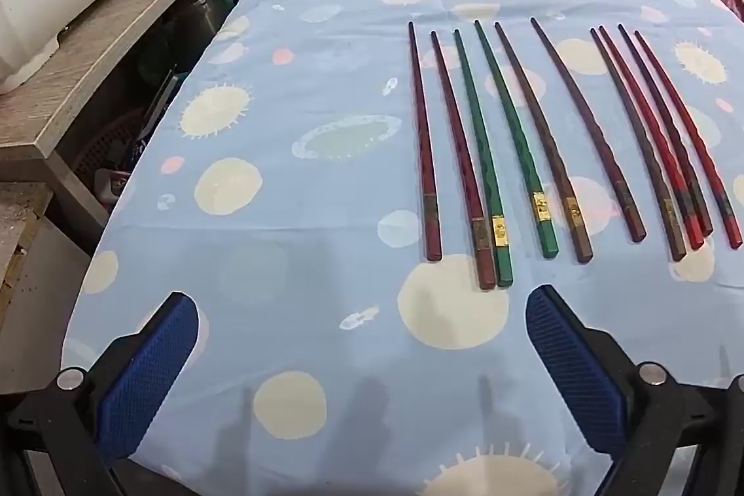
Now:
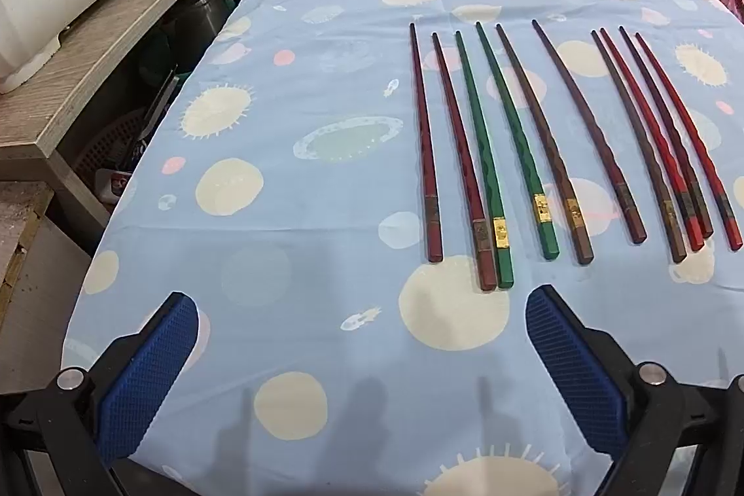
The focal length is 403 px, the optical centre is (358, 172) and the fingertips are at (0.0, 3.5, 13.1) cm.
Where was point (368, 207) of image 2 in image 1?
[366, 205]
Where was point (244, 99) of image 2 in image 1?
[243, 99]
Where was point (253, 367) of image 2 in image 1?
[252, 366]
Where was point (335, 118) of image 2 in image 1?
[333, 116]
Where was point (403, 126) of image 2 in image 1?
[401, 125]
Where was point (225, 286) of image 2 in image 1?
[223, 285]
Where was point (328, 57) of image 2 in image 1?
[326, 56]
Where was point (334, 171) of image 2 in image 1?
[332, 170]
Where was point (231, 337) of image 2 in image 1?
[231, 336]
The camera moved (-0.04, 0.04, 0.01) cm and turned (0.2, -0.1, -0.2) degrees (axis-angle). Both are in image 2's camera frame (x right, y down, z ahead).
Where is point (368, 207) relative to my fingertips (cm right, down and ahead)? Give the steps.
In image 1: (366, 205)
Lens distortion: small
Corrected for the turn = (366, 205) rotated by (-0.2, 0.1, 0.2) degrees = (367, 206)
Shift in x = 367 - 368 = -1 px, too small to triangulate
Depth: about 23.3 cm
Right of the camera = (x - centre x) * depth / focal length = (368 - 358) * 23.3 / 403 = 0.6 cm
Down from the camera = (y - centre y) * depth / focal length = (207 - 172) * 23.3 / 403 = 2.0 cm
Offset = (right, down, depth) - fingertips = (0.6, 2.0, 23.3) - (0.0, 3.5, 13.1) = (0.6, -1.5, 10.2) cm
Is that point where the fingertips would close? no
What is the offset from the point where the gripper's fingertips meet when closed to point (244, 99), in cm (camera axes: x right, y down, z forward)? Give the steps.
In image 1: (243, 99)
Lens distortion: small
Corrected for the turn = (243, 99) rotated by (-0.2, 0.1, 0.2) degrees = (244, 100)
Shift in y = 100 - 99 = 1 px, too small to triangulate
Depth: about 32.2 cm
Right of the camera: about -9.5 cm
Down from the camera: about -6.1 cm
Offset = (right, down, depth) - fingertips = (-9.5, -6.1, 32.2) - (0.0, 3.5, 13.1) = (-9.5, -9.6, 19.1) cm
Is that point where the fingertips would close? no
